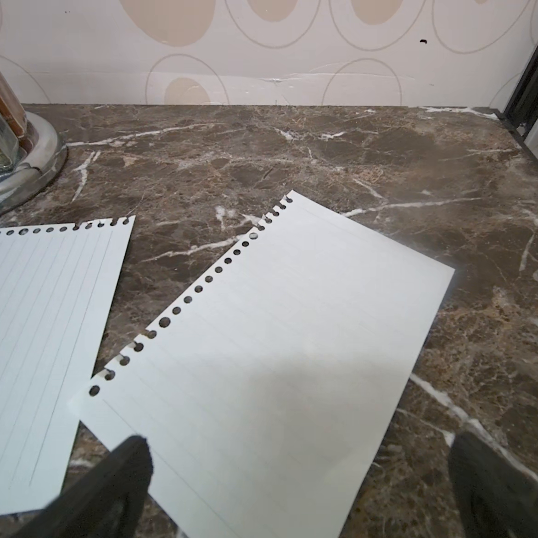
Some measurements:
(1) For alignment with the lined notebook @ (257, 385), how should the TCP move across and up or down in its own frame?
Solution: You'd move 0.02 metres to the left and 0.04 metres down.
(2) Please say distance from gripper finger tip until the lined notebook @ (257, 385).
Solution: Something like 0.08 metres.
